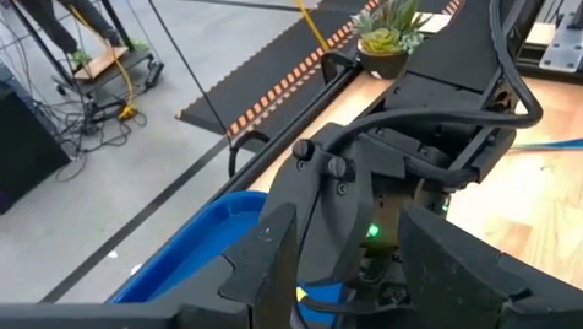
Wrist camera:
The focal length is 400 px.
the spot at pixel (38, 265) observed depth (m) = 1.833
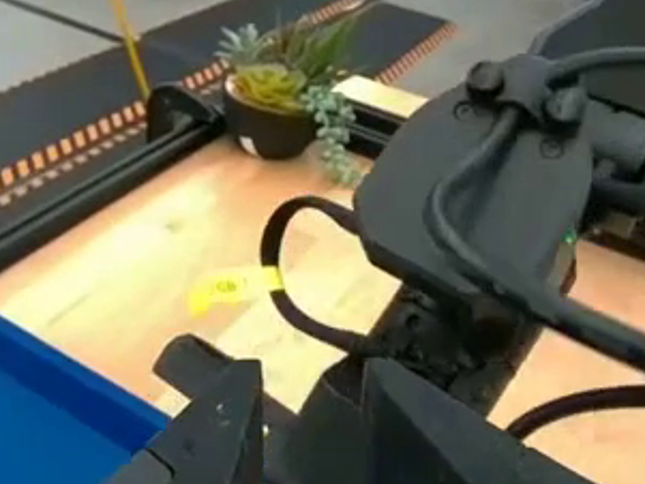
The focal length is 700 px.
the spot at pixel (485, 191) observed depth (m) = 0.206
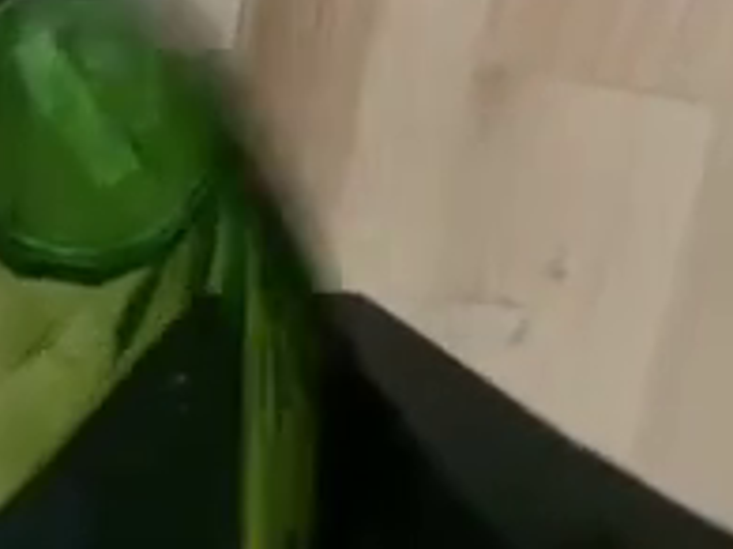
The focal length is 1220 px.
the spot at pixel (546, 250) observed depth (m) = 0.257
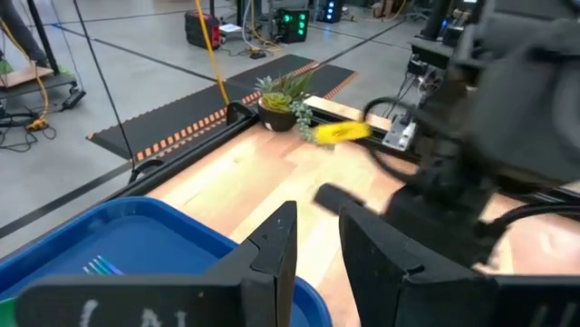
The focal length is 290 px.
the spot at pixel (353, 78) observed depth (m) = 3.426
